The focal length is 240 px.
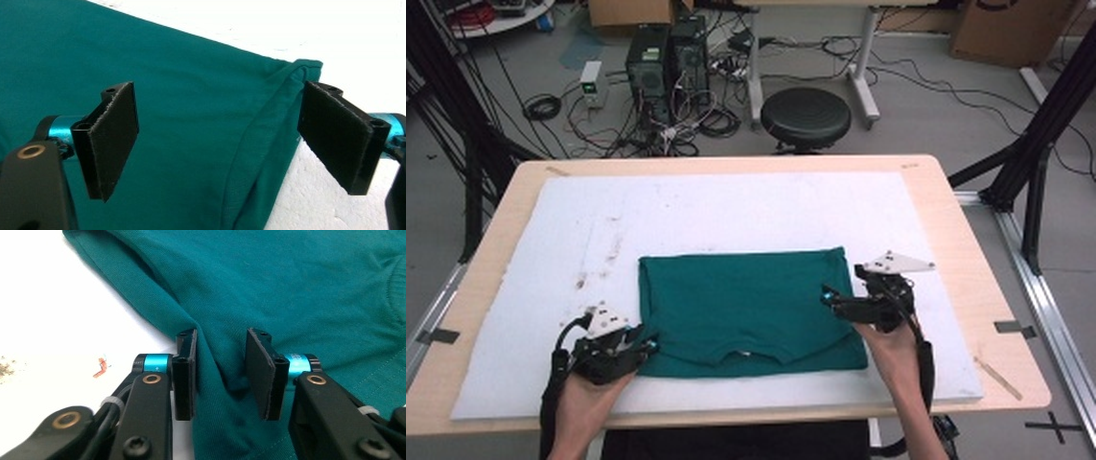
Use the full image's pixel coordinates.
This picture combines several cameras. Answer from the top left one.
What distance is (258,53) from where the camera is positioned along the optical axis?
22.1cm

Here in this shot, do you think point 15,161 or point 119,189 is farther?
point 119,189

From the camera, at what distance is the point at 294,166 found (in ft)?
0.513

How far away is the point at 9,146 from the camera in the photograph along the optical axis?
166 mm

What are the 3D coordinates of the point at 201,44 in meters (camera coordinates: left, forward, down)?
(0.002, 0.223, -0.067)

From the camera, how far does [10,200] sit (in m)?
0.050

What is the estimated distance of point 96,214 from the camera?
144mm

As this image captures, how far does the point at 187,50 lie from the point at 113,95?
14.0 cm

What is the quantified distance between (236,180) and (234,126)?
4.0 centimetres

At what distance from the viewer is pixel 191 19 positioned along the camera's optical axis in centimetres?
25.8

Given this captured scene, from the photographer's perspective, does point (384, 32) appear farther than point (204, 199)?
Yes

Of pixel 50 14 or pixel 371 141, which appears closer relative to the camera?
pixel 371 141

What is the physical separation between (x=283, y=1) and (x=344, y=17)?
0.220 ft

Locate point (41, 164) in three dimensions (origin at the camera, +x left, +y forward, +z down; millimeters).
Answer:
(42, 61, 13)

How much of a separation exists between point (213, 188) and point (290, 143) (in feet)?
0.204

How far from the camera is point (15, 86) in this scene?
0.664ft

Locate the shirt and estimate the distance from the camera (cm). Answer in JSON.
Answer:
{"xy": [134, 50], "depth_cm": 22.3}

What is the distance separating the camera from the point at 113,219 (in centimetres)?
14.1
